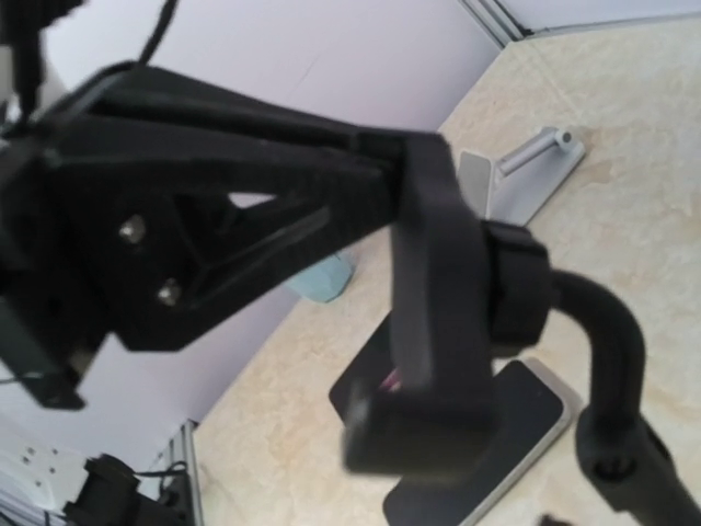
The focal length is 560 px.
Taking depth into account, what's the distance between the point at (159, 452) and the point at (48, 493) in centimetres? Answer in JSON. -> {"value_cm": 33.3}
If I'm looking through this camera, how far away is the point at (605, 124) in centimetres? Answer in JSON. -> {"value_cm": 46.2}
Camera-to-point at (48, 493) range in centimetres? Answer in JSON. -> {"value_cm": 47.4}
Say which is more distant from the camera: the point at (606, 436) or the point at (159, 452). Answer in JSON. -> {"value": "point at (159, 452)"}
In this picture, how far from the camera is the point at (242, 136) in centimetres? Answer in JSON. -> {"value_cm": 12.6}
How far into the scene is the point at (647, 409), counting from the camera in centimetres? Answer in JSON. -> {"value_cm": 28.1}
camera to the point at (633, 471) distance pls
Answer in centimetres. Answer in JSON. -> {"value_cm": 12.0}
